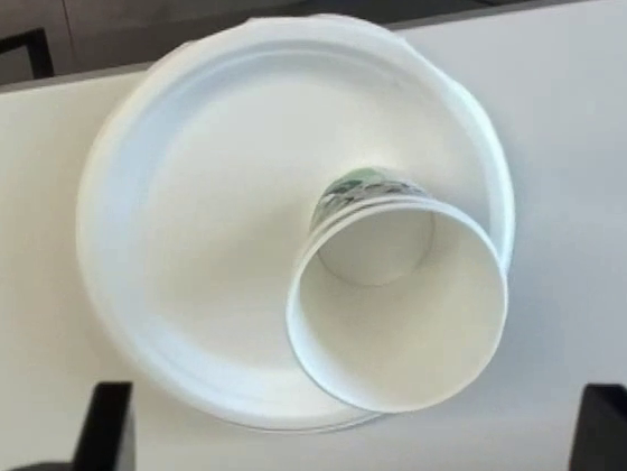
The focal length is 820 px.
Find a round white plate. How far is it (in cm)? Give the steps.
Location: (204, 209)
Opposite edges: (145, 372), (425, 60)
Span in the image = sqrt((425 - 145)**2 + (372 - 60)**2) = 419 px
True span ~ 22.0 cm
Depth = focal length * true span / span in the image = 820 * 22.0 / 419 = 43.1 cm
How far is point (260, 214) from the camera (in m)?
0.439
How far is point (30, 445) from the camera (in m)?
0.514
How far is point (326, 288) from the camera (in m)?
0.425
